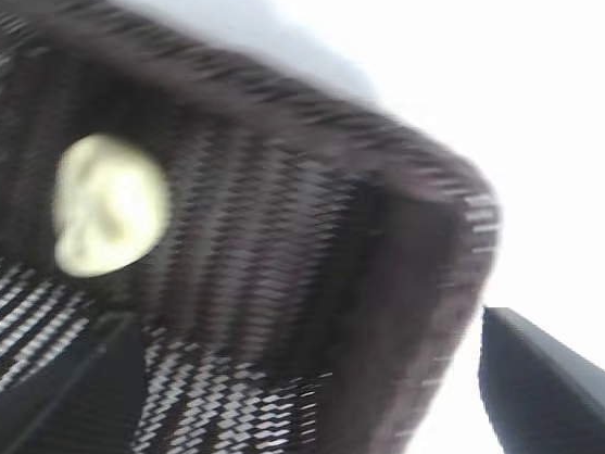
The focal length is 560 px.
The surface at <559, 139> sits 291mm from the camera.
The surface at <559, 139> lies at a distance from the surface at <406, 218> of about 88mm.
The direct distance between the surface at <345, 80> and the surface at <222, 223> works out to 105mm.
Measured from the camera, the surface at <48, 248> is 315mm away.
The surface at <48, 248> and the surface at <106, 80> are 99mm apart.
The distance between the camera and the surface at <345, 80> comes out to 297mm.
